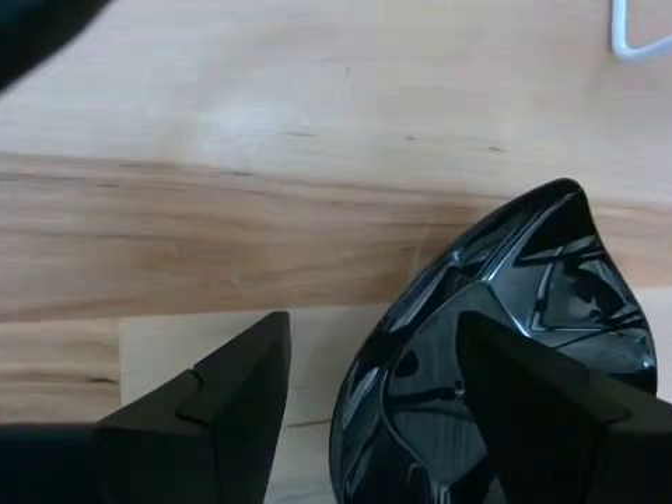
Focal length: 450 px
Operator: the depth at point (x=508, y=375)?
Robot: Approximately 81 millimetres.
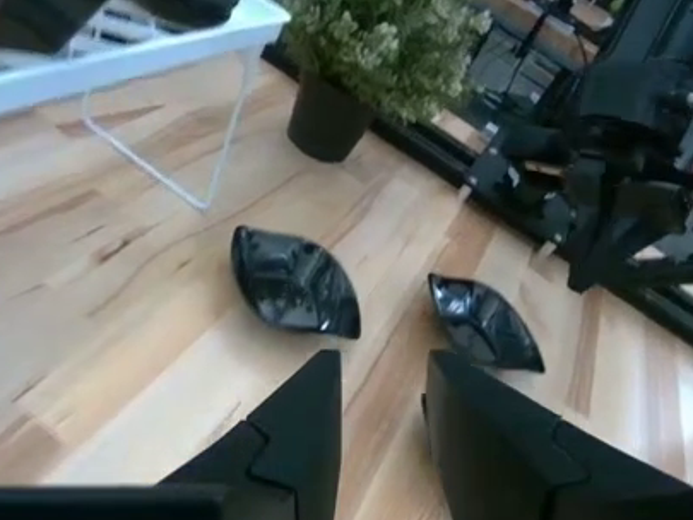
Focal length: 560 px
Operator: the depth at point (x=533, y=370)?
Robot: Approximately 425 millimetres.
